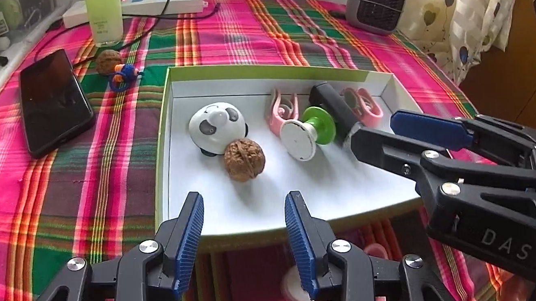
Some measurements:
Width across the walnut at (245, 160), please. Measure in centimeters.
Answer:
2.8 cm
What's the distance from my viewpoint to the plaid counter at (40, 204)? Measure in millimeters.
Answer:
142 mm
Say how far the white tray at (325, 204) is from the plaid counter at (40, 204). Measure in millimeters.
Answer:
219 mm
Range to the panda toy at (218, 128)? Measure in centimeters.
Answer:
18.4 cm
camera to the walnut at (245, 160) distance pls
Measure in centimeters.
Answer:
16.4 cm
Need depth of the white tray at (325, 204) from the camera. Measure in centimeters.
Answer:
17.1 cm
